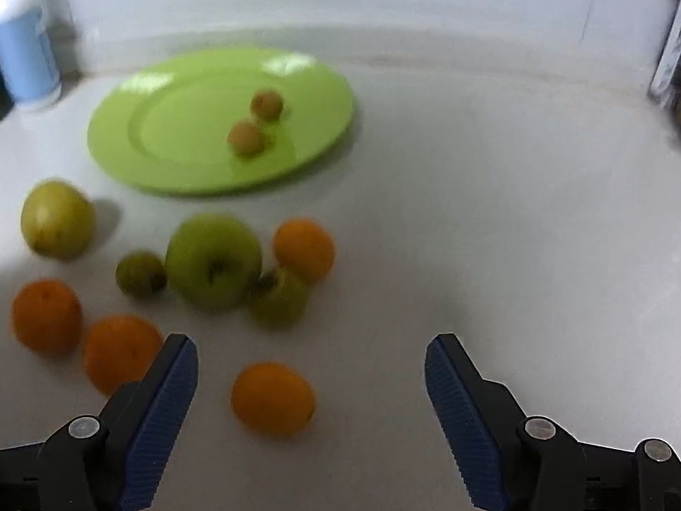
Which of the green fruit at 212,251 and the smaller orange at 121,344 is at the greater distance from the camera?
The green fruit
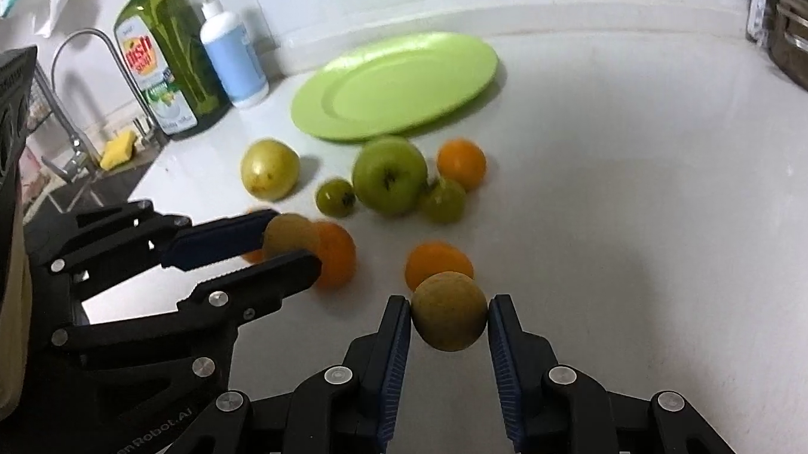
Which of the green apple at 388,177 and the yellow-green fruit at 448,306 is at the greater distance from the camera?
The green apple
